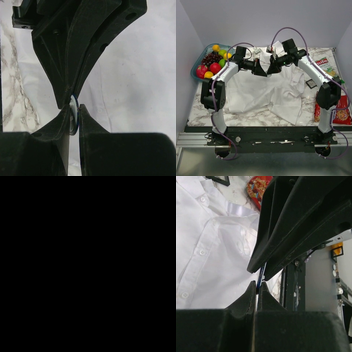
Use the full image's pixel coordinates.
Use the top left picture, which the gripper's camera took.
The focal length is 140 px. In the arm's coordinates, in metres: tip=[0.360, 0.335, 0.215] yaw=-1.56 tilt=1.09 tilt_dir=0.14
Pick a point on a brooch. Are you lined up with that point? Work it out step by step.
Brooch: pixel (74, 113)
Going straight down, the gripper lands at: (98, 113)
Error right in the image ≈ 0.001 m
Error up in the image ≈ -0.007 m
Image right, in the arm's axes = (cos(yaw), sin(yaw)) = (cos(-1.56), sin(-1.56)) = (0.011, -1.000)
Image up, in the arm's axes = (-sin(yaw), cos(yaw)) = (1.000, 0.011)
Move = error right * image right + error up * image up = 0.001 * (0.011, -1.000) + (-0.007) * (1.000, 0.011) = (-0.007, -0.001) m
New position = tip + move = (0.360, 0.335) + (-0.007, -0.001) = (0.353, 0.334) m
Distance to move = sqrt((-0.007)^2 + (-0.001)^2) = 0.007 m
Lined up (within 0.02 m)? 0.007 < 0.02, so yes
